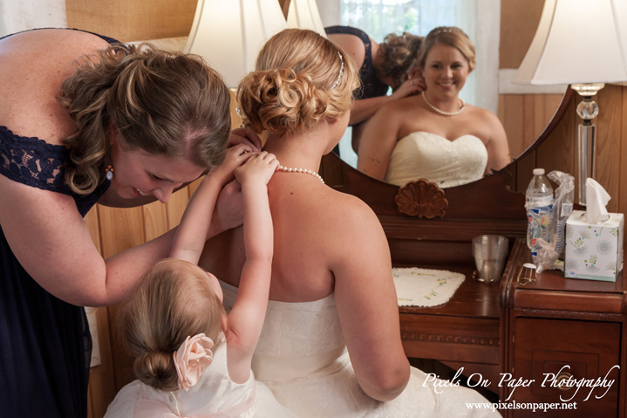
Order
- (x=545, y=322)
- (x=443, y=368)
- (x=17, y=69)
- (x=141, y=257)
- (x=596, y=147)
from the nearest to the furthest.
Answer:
(x=17, y=69), (x=141, y=257), (x=545, y=322), (x=596, y=147), (x=443, y=368)

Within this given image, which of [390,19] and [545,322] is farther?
[390,19]

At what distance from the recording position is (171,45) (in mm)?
1881

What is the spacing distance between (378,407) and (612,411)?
0.69 m

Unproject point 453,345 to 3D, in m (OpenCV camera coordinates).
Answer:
(0.41, 0.40, 1.53)

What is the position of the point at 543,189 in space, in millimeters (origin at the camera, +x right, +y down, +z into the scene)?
(664, -55, 1509)

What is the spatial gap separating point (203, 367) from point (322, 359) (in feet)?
1.21

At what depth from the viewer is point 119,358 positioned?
177 centimetres

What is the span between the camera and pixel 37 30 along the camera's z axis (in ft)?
3.14

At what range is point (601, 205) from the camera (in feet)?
4.51

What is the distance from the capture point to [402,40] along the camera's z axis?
5.95ft

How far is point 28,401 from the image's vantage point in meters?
1.09

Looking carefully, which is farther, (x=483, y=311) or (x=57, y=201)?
(x=483, y=311)

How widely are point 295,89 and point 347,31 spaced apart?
1044 millimetres

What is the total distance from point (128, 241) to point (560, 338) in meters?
1.34

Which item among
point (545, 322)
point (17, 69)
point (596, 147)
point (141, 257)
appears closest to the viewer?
point (17, 69)

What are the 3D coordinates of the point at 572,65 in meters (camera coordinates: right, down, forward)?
(0.67, -0.37, 1.34)

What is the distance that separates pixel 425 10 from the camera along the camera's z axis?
1.77 meters

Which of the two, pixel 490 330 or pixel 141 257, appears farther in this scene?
pixel 490 330

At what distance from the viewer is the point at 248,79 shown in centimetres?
99

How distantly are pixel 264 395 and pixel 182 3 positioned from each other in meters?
1.47

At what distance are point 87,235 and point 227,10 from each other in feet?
2.69

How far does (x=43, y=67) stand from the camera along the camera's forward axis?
2.90 feet
